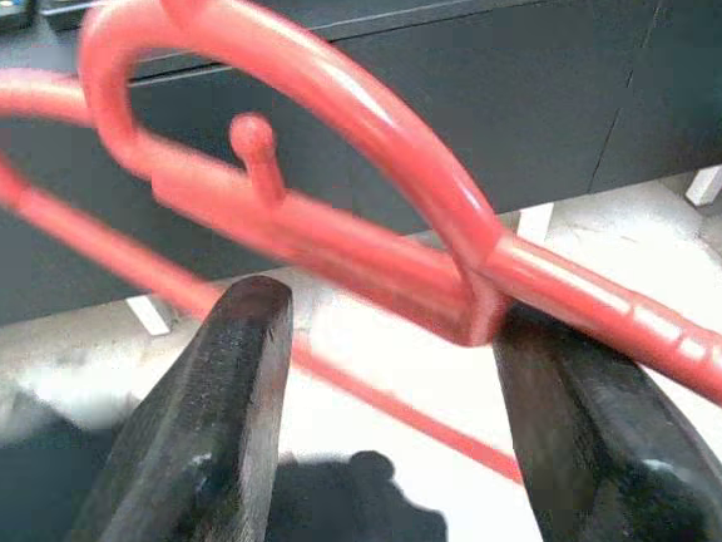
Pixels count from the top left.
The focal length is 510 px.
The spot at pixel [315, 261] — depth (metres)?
It's roughly 0.09 m from the lens.

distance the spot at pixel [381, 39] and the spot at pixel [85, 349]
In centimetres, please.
Roughly 79 cm in a straight line.

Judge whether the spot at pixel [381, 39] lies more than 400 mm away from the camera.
Yes

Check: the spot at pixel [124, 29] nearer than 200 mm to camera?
Yes

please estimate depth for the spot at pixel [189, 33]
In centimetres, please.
About 6 cm from the camera.

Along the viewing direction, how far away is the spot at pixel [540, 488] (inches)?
Roughly 3 in from the viewpoint.

